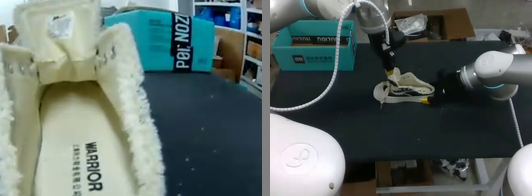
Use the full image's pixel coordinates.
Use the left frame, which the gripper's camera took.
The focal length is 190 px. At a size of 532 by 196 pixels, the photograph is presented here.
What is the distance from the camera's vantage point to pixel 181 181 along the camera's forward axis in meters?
0.132

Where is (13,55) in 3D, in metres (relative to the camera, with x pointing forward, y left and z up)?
(0.104, 0.074, 0.032)

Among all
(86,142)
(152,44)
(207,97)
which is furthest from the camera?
(152,44)

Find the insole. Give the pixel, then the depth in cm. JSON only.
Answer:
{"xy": [77, 173], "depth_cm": 9.9}

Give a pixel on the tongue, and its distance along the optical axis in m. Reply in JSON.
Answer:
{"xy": [58, 38], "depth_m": 0.152}

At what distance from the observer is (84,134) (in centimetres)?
12.7

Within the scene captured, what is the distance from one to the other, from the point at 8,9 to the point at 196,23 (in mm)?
3274

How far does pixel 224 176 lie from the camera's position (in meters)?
0.138

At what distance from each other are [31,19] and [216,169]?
0.673 feet

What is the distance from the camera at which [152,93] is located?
0.310m

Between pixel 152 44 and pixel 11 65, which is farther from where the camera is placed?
pixel 152 44

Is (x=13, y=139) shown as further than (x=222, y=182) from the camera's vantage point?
No

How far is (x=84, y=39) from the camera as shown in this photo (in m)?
0.154

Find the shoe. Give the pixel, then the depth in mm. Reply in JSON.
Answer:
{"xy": [75, 119], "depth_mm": 140}

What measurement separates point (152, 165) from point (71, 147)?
0.207 ft

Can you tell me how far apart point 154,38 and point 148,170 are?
1.262 ft

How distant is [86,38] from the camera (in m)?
0.154

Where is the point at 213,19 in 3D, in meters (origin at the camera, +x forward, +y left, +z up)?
(2.966, -1.508, 1.458)

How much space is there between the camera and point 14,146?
77mm

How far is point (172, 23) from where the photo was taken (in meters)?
0.416
